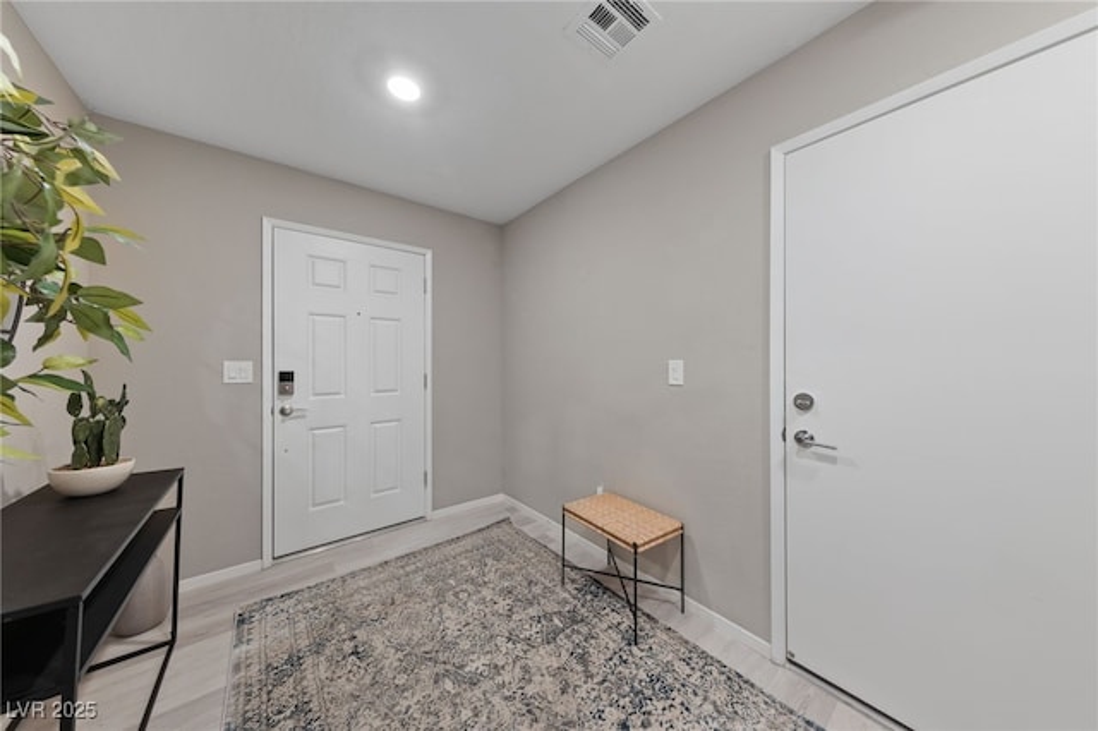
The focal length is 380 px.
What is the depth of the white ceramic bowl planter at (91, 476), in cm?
125.9
